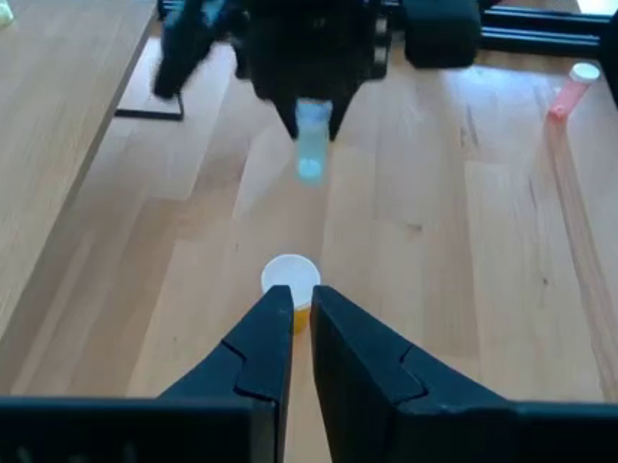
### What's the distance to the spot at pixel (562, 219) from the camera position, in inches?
Approximately 19.7 in.

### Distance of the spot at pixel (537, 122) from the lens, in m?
Close to 0.583 m.

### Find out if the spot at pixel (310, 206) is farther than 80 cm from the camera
no

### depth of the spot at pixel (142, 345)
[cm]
It's roughly 38.7 cm from the lens.

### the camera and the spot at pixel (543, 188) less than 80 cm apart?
yes

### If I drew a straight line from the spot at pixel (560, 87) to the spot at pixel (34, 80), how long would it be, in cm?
roughly 60.4 cm

